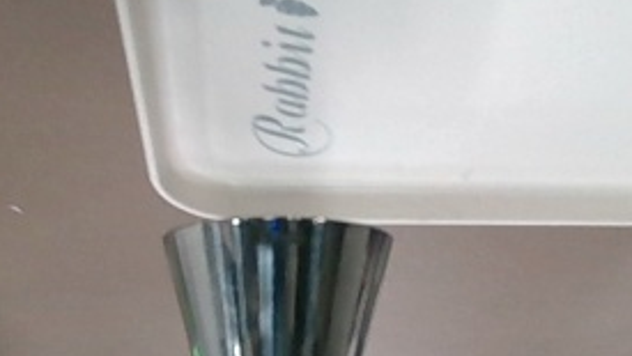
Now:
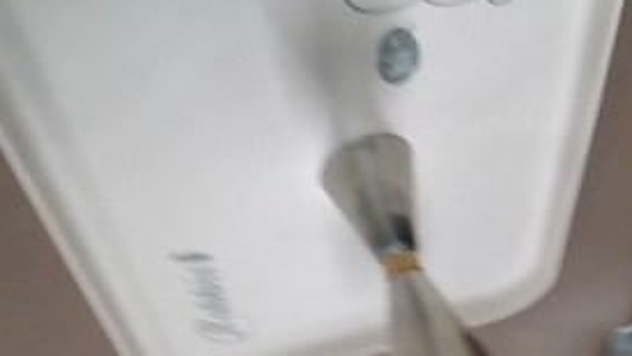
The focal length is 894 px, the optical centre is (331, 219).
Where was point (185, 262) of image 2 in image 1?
[273, 10]
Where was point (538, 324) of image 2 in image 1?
out of view
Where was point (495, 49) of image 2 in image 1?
out of view
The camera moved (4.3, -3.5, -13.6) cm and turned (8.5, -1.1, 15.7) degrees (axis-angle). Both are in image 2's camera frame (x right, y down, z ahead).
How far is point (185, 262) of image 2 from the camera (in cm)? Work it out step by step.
In image 1: (273, 10)
Lens distortion: small
Without the rotation = (273, 10) rotated by (-8.5, 1.1, -15.7) degrees = (256, 165)
Parallax in y = 165 − 262 = -97 px
Pixels from centre = 165 − 219 = -54 px
Depth = (focal length × move down − pixels from centre × move ahead) / parallax = (894 × (-3.5) − (-54) × (-13.6)) / (-97) = (-3129 − 734.4) / (-97) = -3863.4 / (-97) = 39.8 cm
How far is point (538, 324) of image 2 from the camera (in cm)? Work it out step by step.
In image 1: out of view, so can't triangulate
Depth by eye ≈ 53.4 cm
